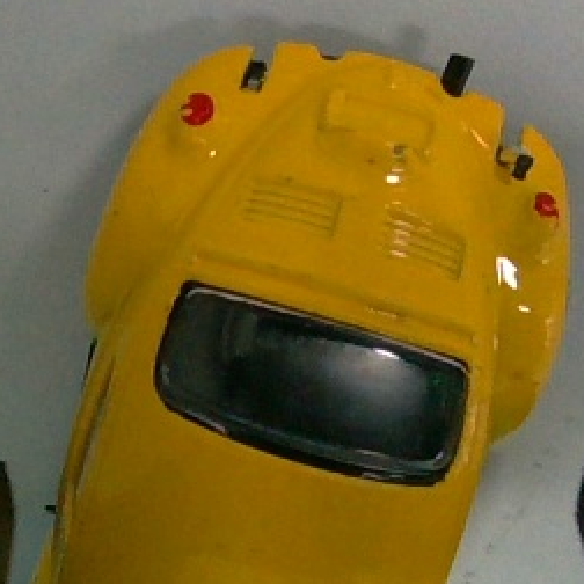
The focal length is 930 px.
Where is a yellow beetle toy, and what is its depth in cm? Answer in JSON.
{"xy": [302, 446], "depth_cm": 7.9}
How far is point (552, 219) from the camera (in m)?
0.085
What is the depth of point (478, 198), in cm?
8.4
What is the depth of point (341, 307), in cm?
7.9
